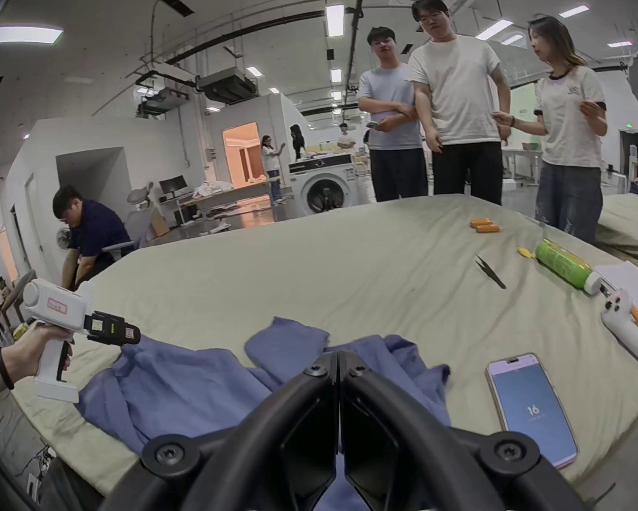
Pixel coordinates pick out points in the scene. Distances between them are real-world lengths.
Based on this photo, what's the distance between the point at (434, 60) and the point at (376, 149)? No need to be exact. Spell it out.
Seven hundred seven millimetres
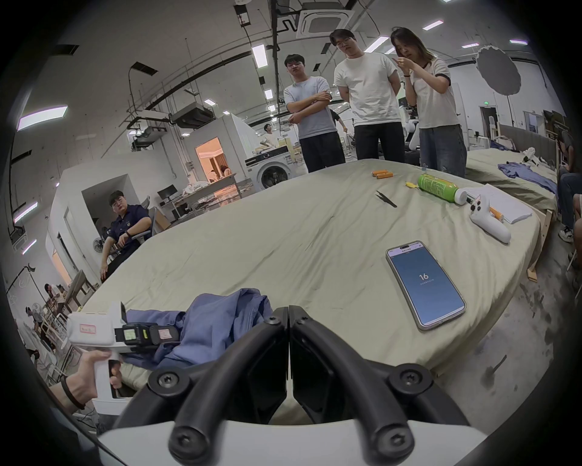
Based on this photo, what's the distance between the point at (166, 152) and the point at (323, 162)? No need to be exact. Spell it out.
Six thousand nine hundred sixty-nine millimetres
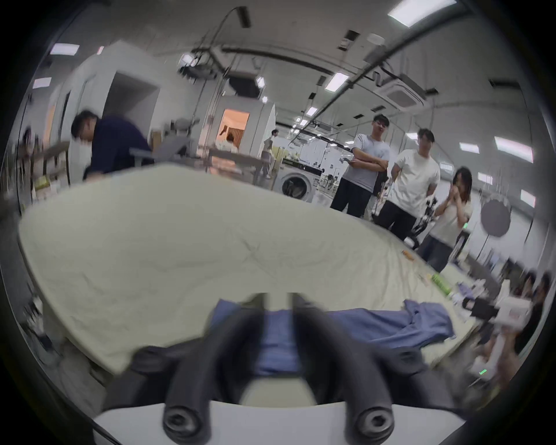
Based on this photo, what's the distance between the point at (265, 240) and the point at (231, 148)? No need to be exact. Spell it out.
Two thousand fifty-eight millimetres
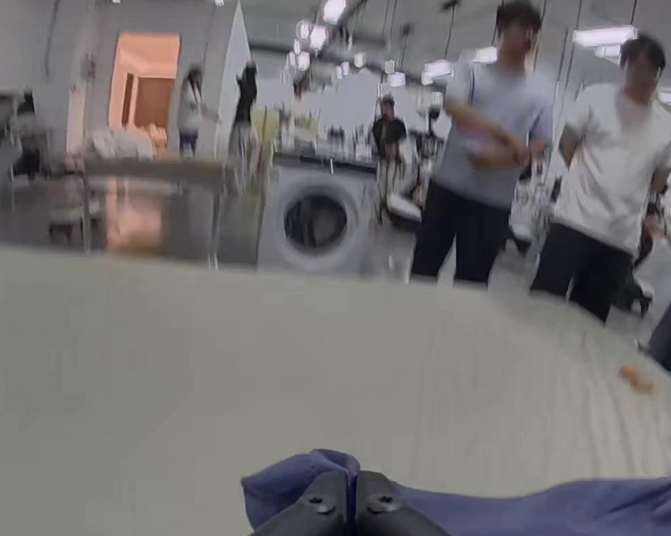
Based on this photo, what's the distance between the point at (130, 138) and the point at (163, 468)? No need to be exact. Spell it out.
Two thousand five millimetres
